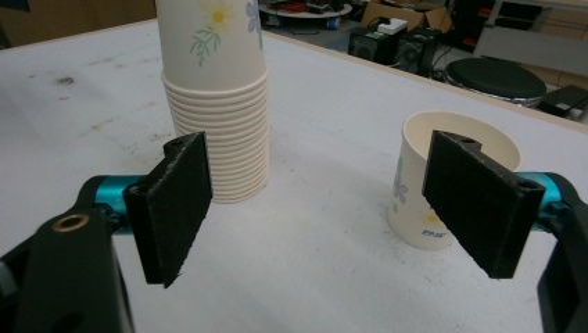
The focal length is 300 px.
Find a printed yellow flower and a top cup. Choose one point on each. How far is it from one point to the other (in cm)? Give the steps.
Printed yellow flower: pixel (219, 14), depth: about 16.2 cm
Top cup: pixel (208, 28), depth: about 16.5 cm
Offset across the image: about 0.9 cm
Depth offset = 16.5 - 16.2 = 0.3 cm
Distance = sqrt(offset across the image^2 + depth offset^2) = sqrt(0.9^2 + 0.3^2) = 0.9 cm
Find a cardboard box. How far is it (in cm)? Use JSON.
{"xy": [427, 15], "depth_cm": 222.9}
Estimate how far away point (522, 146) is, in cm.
32.5
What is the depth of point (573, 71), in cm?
146.6
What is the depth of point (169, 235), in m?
0.08
